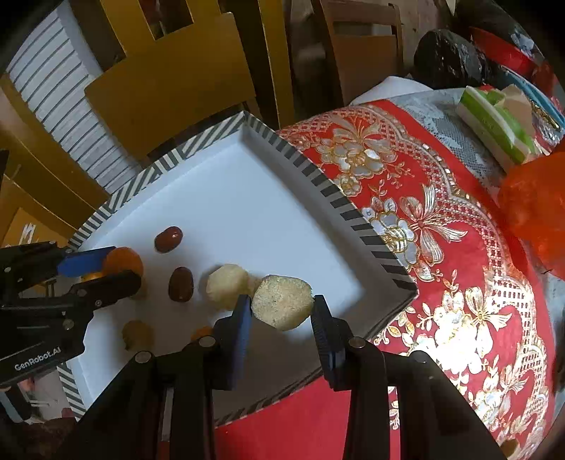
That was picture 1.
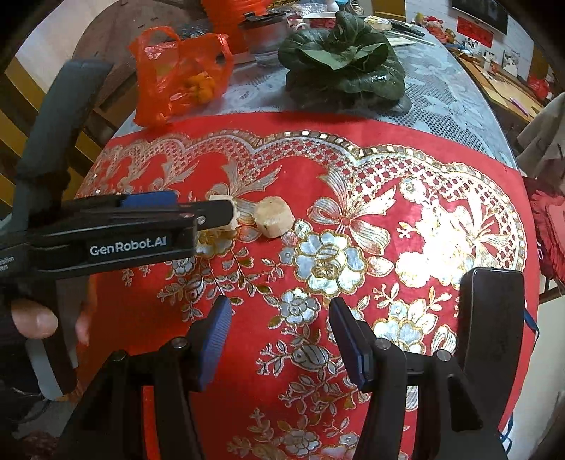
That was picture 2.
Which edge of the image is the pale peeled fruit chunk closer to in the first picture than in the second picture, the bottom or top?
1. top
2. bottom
2
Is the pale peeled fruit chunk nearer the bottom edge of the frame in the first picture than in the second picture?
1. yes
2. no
1
